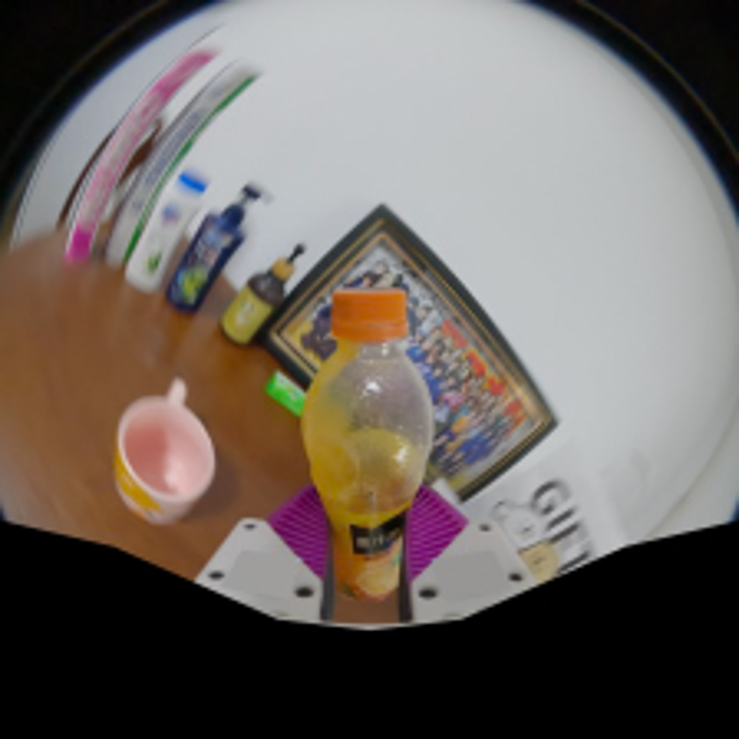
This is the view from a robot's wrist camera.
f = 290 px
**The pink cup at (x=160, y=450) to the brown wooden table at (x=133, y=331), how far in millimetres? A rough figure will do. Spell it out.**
two hundred two millimetres

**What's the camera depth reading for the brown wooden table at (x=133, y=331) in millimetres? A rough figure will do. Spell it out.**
three hundred eight millimetres

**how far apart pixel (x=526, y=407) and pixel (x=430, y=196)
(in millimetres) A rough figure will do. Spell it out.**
four hundred ninety-eight millimetres

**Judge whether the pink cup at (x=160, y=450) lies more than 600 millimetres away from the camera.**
no

